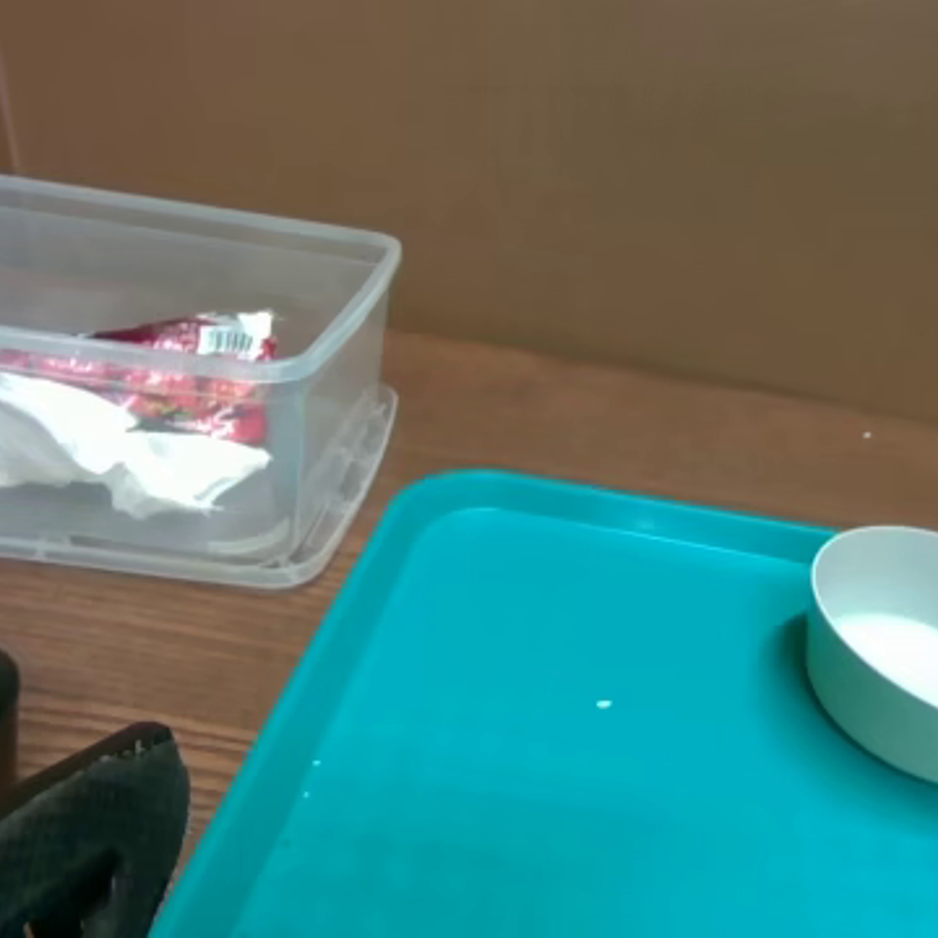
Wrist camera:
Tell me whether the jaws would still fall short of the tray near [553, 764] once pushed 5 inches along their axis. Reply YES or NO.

YES

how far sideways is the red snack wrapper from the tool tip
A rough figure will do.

6 inches to the left

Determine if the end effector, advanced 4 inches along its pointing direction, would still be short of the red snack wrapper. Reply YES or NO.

YES

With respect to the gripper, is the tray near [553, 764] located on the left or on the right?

Left

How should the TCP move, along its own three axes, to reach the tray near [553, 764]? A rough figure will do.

1 inch to the left, 6 inches down, 6 inches forward

